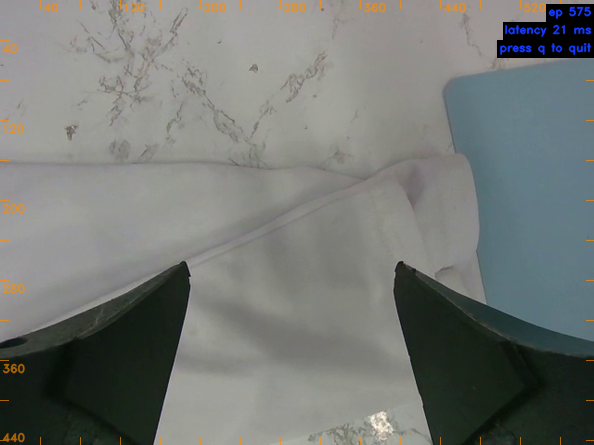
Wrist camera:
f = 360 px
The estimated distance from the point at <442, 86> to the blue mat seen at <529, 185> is 8 centimeters.
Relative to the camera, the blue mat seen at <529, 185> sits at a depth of 23 centimeters.
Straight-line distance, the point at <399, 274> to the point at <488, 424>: 7 centimeters.
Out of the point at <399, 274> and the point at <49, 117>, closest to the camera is the point at <399, 274>.
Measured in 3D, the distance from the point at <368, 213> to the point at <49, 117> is 20 centimeters.
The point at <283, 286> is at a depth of 22 centimeters.
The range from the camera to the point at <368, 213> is 22 centimeters.
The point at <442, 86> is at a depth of 23 centimeters.
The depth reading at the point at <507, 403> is 7 centimeters.
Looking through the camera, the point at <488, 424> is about 8 centimeters away.
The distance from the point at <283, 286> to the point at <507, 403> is 16 centimeters.
